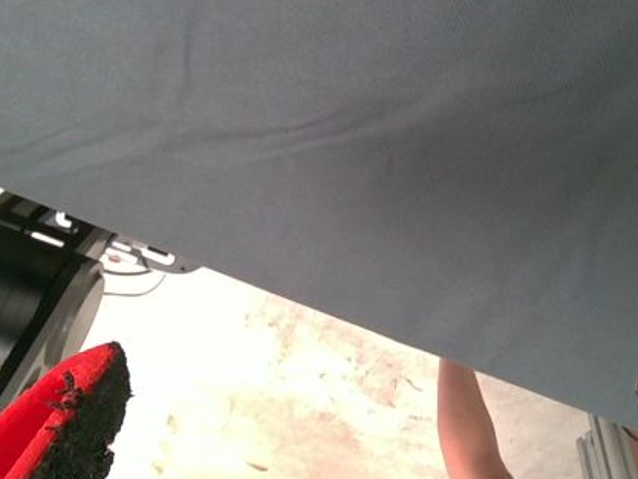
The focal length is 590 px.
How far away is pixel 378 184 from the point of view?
220mm

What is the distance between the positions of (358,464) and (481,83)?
186.3cm

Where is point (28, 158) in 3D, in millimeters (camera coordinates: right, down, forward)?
(-114, -32, 233)

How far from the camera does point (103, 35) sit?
0.640 ft

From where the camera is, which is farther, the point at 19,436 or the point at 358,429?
the point at 358,429

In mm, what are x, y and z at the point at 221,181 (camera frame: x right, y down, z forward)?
(-38, -23, 229)

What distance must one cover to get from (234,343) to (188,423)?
461 millimetres

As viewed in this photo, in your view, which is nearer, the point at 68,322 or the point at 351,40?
the point at 351,40

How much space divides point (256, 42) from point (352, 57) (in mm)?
32

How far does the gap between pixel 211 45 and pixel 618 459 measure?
100.3 centimetres

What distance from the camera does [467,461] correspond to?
3.183 ft

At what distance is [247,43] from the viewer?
191mm

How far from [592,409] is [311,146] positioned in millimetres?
195

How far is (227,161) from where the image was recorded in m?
0.222

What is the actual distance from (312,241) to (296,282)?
26 millimetres

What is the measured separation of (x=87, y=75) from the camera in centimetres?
20.6

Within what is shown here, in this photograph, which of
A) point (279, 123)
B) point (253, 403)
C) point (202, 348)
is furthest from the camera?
point (253, 403)

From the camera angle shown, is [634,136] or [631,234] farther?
[631,234]

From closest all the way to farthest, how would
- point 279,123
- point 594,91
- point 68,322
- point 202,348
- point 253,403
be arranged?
point 594,91
point 279,123
point 68,322
point 202,348
point 253,403

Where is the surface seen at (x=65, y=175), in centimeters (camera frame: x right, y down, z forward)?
(-10.1, -2.6, 23.6)

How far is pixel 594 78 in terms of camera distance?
18.2 cm

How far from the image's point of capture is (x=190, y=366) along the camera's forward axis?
1670 mm

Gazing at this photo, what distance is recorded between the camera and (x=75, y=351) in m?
0.576
